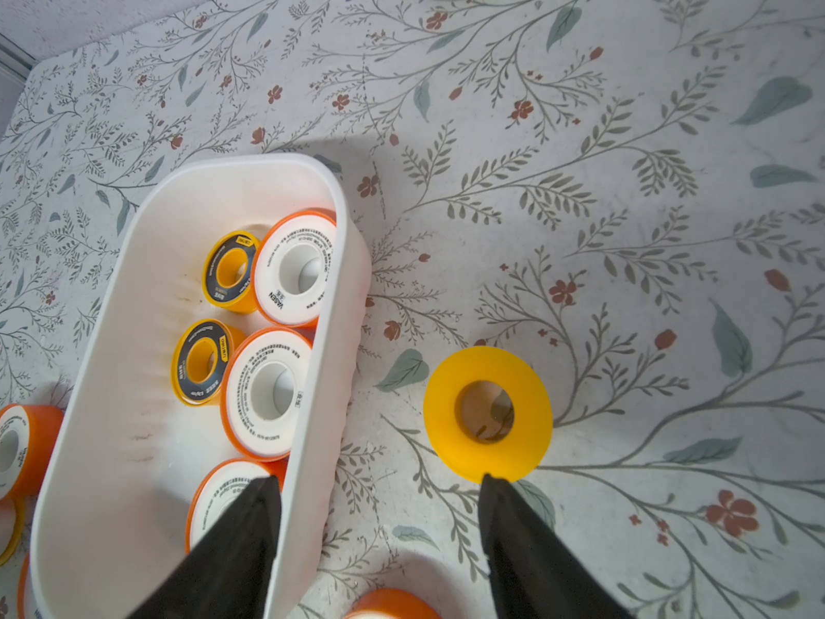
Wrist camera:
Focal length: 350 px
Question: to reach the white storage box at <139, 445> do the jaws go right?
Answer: no

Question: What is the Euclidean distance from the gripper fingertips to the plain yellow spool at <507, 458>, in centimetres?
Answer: 8.5

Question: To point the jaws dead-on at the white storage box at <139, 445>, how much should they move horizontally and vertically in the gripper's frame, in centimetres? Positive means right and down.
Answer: (-16.7, 10.2)

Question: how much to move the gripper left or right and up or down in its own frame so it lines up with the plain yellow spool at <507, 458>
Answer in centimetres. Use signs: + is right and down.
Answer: (5.8, 4.0)

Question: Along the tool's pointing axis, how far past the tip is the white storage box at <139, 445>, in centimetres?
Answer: 11.0

